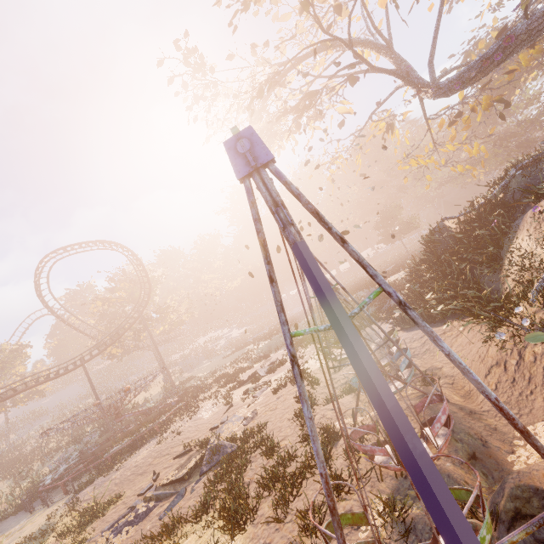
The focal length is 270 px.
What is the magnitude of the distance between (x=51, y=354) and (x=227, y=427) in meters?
78.8

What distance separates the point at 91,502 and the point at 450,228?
76.1 ft

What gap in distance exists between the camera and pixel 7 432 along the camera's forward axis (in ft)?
137

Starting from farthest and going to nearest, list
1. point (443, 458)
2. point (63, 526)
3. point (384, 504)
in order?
point (63, 526)
point (443, 458)
point (384, 504)

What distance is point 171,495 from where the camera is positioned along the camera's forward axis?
10.4 metres

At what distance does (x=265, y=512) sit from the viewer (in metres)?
7.01

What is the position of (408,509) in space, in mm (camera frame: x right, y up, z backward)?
(2572, -4480, -5129)

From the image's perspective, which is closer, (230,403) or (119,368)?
(230,403)

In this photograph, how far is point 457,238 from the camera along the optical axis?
43.9ft

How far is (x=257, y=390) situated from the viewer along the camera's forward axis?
18.3 metres

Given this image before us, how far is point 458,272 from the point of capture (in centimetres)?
1324

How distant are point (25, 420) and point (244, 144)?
2888 inches

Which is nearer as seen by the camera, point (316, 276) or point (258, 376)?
point (316, 276)

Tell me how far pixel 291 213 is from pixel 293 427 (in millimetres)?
71535

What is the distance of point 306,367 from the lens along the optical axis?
1805 cm

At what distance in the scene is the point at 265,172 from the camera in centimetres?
269

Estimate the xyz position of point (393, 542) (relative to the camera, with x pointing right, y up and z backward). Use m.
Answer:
(2.15, -4.77, -4.79)

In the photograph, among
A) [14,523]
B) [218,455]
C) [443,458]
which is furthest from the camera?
[14,523]

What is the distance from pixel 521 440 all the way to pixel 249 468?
7.83 metres

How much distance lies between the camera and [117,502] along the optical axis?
12406 millimetres

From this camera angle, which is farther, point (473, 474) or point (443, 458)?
point (443, 458)

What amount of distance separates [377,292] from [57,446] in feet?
167

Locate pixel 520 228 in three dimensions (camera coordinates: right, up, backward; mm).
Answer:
(9719, 1711, -10633)
